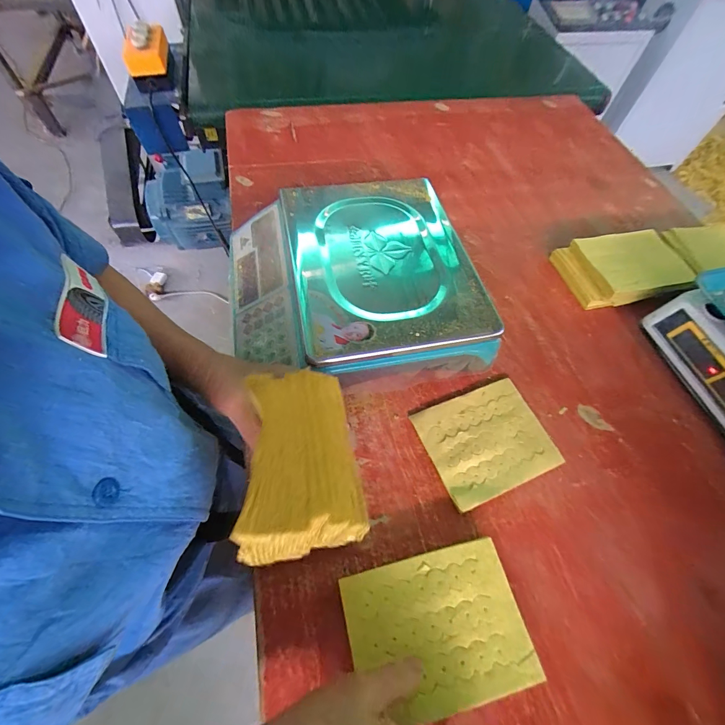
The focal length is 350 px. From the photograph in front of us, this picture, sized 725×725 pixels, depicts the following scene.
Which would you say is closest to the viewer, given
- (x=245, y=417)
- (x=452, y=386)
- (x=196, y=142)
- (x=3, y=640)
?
(x=3, y=640)

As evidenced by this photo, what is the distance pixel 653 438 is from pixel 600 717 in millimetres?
316

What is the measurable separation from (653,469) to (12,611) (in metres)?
0.601

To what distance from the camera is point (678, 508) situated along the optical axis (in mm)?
420

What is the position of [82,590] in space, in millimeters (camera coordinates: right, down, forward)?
(-147, 120, 182)

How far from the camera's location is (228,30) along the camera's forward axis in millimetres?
1070

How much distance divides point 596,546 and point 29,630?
0.481 meters

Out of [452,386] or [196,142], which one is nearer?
[452,386]

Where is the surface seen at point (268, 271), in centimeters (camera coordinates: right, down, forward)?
(-12.7, -12.2, 46.4)

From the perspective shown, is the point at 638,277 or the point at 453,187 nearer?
the point at 638,277

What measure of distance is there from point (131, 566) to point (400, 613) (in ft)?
0.779

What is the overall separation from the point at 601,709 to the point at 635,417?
1.072 feet

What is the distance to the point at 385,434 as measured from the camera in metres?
0.434

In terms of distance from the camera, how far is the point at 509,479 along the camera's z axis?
41.1 centimetres

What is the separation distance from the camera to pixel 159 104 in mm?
747

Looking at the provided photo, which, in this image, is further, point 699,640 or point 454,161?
point 454,161

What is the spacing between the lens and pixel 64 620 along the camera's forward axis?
172 mm

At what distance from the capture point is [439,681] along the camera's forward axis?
30.0 cm

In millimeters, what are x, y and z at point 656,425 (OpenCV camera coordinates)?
(398, 85, 469)

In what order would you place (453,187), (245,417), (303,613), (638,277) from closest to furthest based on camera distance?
(245,417)
(303,613)
(638,277)
(453,187)

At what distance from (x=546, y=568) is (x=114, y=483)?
1.364ft

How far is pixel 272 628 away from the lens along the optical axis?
330 millimetres

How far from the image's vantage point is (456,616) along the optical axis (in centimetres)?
32.4
